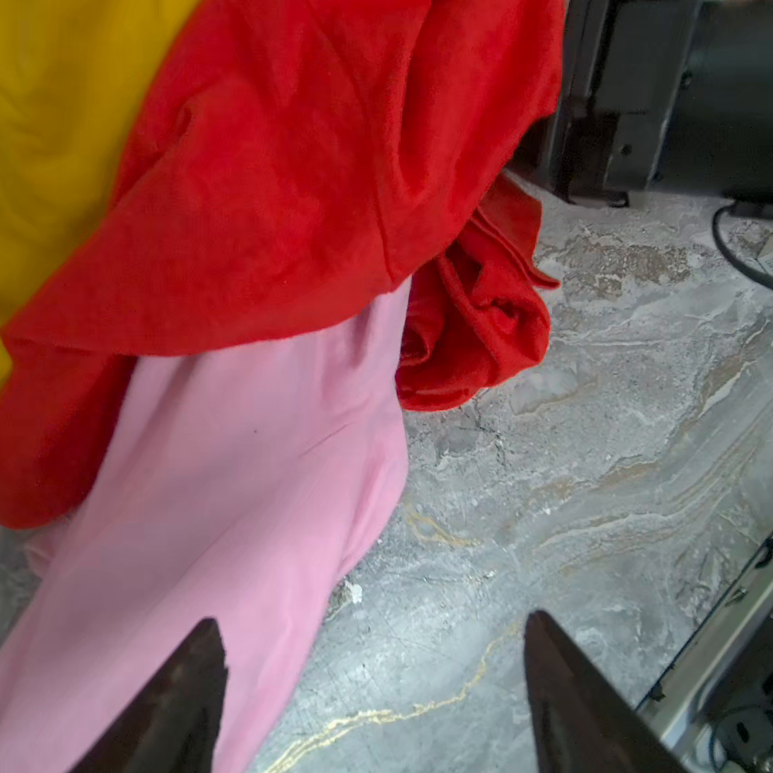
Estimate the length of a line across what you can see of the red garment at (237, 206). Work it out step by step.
Real span ≈ 8.7 cm
Edge pixels: (133, 127), (366, 303)
Span in pixels = √((366 - 133)² + (303 - 127)²) = 292 px
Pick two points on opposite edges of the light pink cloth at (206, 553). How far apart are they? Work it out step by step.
Real span ≈ 9.4 cm
Edge pixels: (91, 490), (322, 617)
Span in pixels = √((322 - 91)² + (617 - 490)²) = 264 px
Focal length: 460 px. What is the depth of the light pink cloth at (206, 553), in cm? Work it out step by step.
Distance from the camera = focal length · real span / span in pixels = 460 · 9.4 / 264 = 16.4 cm
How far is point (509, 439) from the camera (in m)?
0.265
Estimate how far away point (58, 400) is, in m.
0.159
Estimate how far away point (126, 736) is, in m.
0.065
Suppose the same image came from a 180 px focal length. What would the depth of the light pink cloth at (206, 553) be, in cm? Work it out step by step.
Distance from the camera = focal length · real span / span in pixels = 180 · 9.4 / 264 = 6.4 cm
